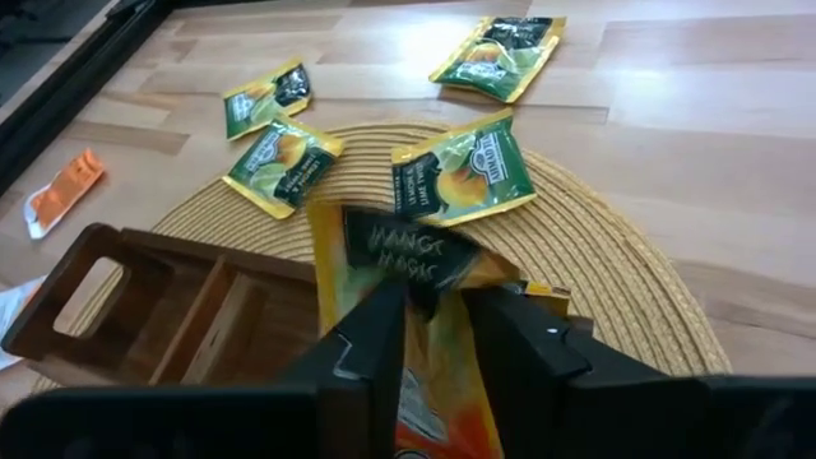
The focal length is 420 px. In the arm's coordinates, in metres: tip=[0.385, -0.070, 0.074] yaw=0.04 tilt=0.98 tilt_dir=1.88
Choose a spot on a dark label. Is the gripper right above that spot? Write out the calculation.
Dark label: pixel (423, 254)
Where the gripper would land: (446, 296)
Offset right in the image ≈ 0.001 m
Offset up in the image ≈ 0.003 m
Image right, in the arm's axes = (cos(yaw), sin(yaw)) = (cos(0.04), sin(0.04)) = (0.999, 0.040)
Image up, in the arm's axes = (-sin(yaw), cos(yaw)) = (-0.040, 0.999)
Move = offset right × image right + offset up × image up = 0.001 × (0.999, 0.040) + 0.003 × (-0.040, 0.999) = (0.001, 0.003) m
New position = tip + move = (0.385, -0.070) + (0.001, 0.003) = (0.386, -0.067) m
Length of the move = √(0.001² + 0.003²) = 0.003 m
Lined up (within 0.02 m)? 0.003 < 0.02, so yes
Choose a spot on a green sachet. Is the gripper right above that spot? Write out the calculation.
Green sachet: pixel (494, 65)
Where the gripper would land: (446, 296)
Offset right in the image ≈ 0.018 m
Offset up in the image ≈ 0.189 m
Image right, in the arm's axes = (cos(yaw), sin(yaw)) = (cos(0.04), sin(0.04)) = (0.999, 0.040)
Image up, in the arm's axes = (-sin(yaw), cos(yaw)) = (-0.040, 0.999)
Move = offset right × image right + offset up × image up = 0.018 × (0.999, 0.040) + 0.189 × (-0.040, 0.999) = (0.010, 0.190) m
New position = tip + move = (0.385, -0.070) + (0.010, 0.190) = (0.395, 0.120) m
Length of the move = √(0.010² + 0.190²) = 0.190 m
Lined up (within 0.02 m)? 0.190 ≥ 0.02, so no
